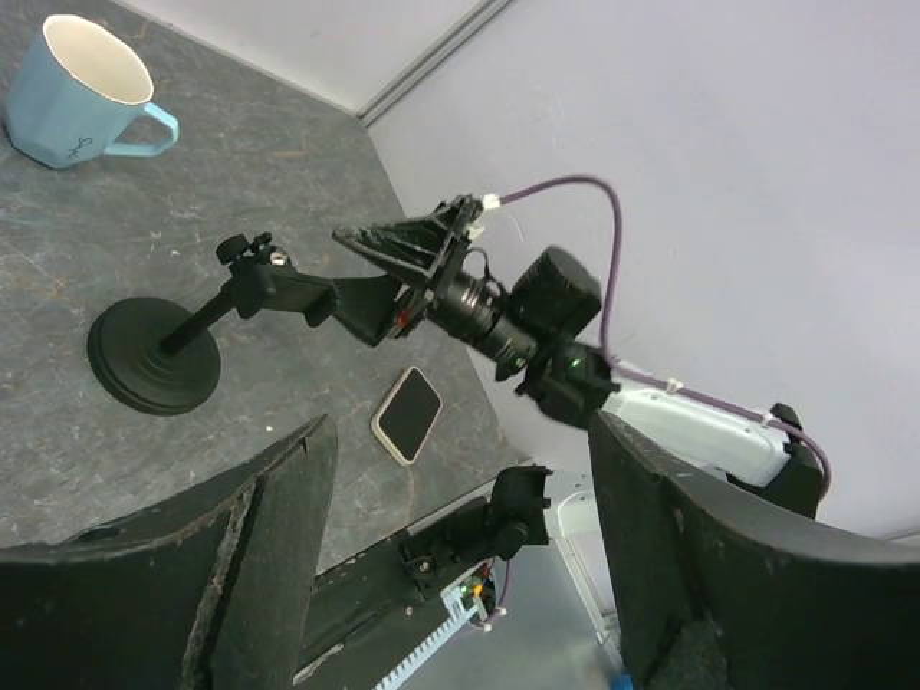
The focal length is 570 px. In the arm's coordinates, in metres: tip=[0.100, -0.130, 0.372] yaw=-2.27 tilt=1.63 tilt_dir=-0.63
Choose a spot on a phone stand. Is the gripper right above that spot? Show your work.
Phone stand: pixel (151, 351)
Where the gripper would land: left of the image
Error right in the image ≈ -0.003 m
Error up in the image ≈ 0.243 m
Image right, in the arm's axes = (cos(yaw), sin(yaw)) = (cos(-2.27), sin(-2.27)) = (-0.644, -0.765)
Image up, in the arm's axes = (-sin(yaw), cos(yaw)) = (0.765, -0.644)
Move = error right × image right + error up × image up = -0.003 × (-0.644, -0.765) + 0.243 × (0.765, -0.644) = (0.188, -0.154) m
Target = tip + move = (0.100, -0.130) + (0.188, -0.154) = (0.288, -0.284) m
Length of the move = √(0.188² + (-0.154)²) = 0.243 m
Lined up (within 0.02 m)? 0.243 ≥ 0.02, so no
